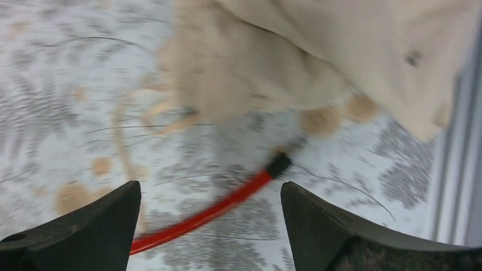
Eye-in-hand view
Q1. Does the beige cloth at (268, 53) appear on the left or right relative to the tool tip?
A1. Right

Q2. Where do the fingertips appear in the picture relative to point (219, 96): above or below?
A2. Below

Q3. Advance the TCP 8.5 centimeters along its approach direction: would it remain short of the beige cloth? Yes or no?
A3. Yes

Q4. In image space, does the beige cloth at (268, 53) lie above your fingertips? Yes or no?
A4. Yes

